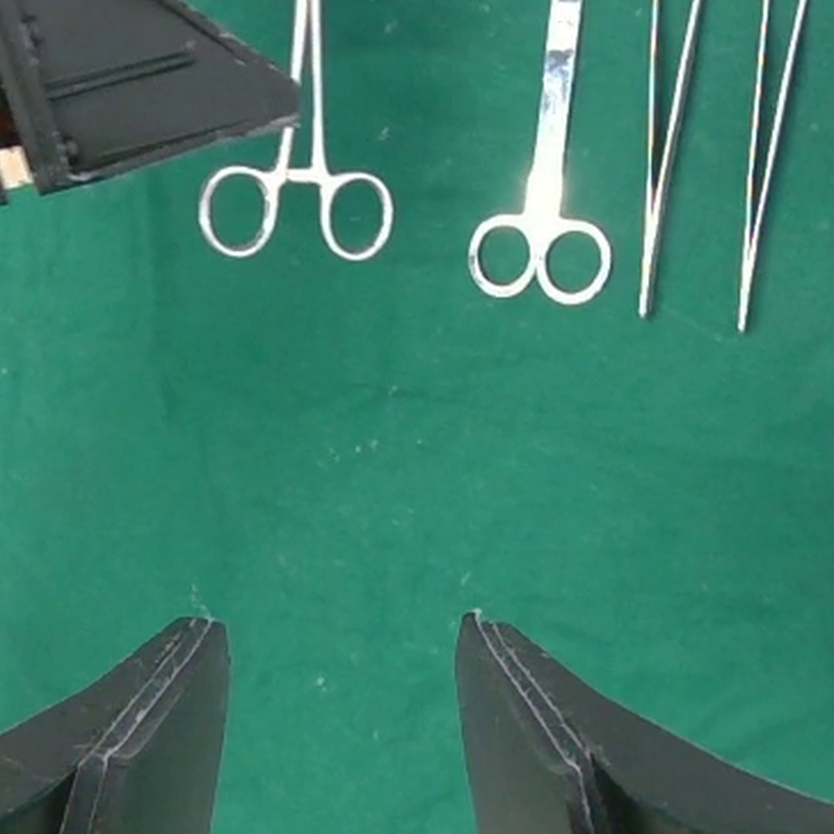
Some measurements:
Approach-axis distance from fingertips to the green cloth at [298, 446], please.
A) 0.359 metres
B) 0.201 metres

B) 0.201 metres

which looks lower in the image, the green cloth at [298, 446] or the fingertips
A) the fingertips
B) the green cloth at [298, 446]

A) the fingertips

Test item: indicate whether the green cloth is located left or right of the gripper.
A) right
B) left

B) left

